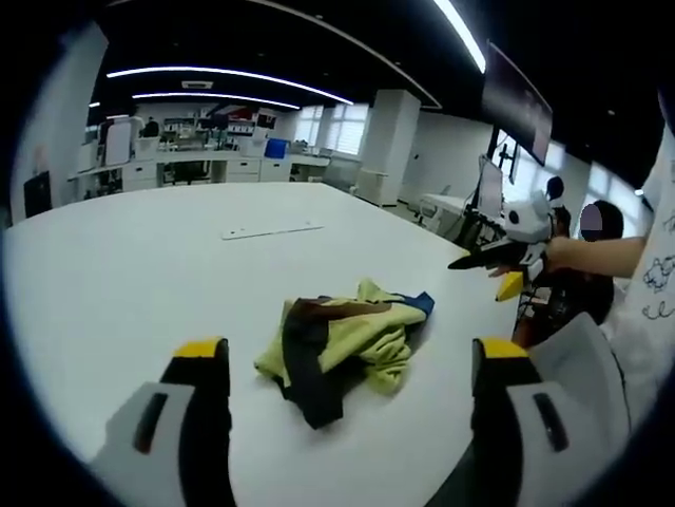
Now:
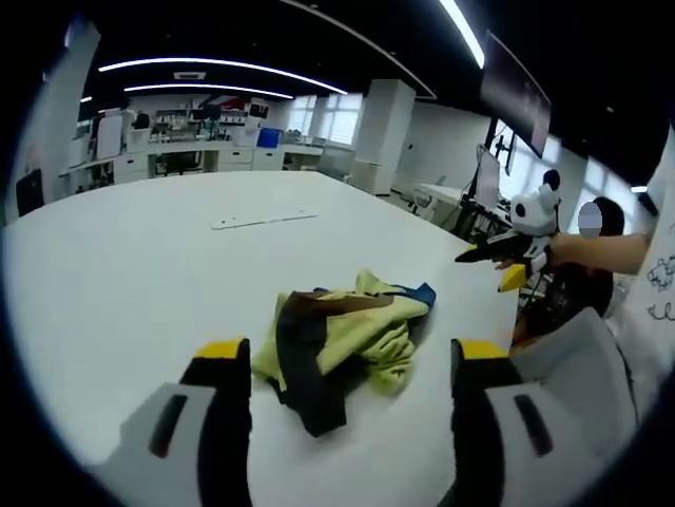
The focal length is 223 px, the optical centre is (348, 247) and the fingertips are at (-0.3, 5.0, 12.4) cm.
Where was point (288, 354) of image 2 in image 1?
[293, 354]
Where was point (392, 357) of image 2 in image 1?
[388, 359]
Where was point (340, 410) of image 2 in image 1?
[338, 405]
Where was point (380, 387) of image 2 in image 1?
[377, 386]
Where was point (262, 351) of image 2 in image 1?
[269, 351]
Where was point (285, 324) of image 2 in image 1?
[291, 328]
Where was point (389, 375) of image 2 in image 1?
[385, 375]
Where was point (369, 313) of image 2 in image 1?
[366, 317]
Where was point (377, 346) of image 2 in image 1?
[373, 348]
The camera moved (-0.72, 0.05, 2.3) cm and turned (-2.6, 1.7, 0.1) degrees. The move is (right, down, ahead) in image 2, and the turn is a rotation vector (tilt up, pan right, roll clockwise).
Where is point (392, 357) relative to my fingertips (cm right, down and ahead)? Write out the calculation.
Same point in image 1: (388, 359)
Lens distortion: small
Without the rotation = (388, 359) rotated by (2.6, -1.7, -0.1) degrees = (381, 346)
Shift in x = 381 - 392 = -11 px
Pixels from centre = 381 - 348 = 33 px
Depth = (focal length * move right - pixels from centre * move ahead) / shift = (223 * (-0.72) - 33 * 2.3) / (-11) = (-160.56 - 75.9) / (-11) = -236.46 / (-11) = 21.5 cm
Right of the camera ~ 4.8 cm
Down from the camera ~ 11.8 cm
From the fingertips = (right, down, depth) - fingertips = (4.8, 11.8, 21.5) - (-0.3, 5.0, 12.4) = (5.1, 6.8, 9.1) cm
Between the fingers? no
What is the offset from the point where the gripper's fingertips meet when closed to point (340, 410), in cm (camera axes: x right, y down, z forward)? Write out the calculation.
Same point in image 1: (338, 405)
Lens distortion: too large to triangulate
Depth ~ 14.2 cm
Right of the camera ~ -0.6 cm
Down from the camera ~ 12.9 cm
From the fingertips = (right, down, depth) - fingertips = (-0.6, 12.9, 14.2) - (-0.3, 5.0, 12.4) = (-0.3, 7.9, 1.8) cm
Between the fingers? no
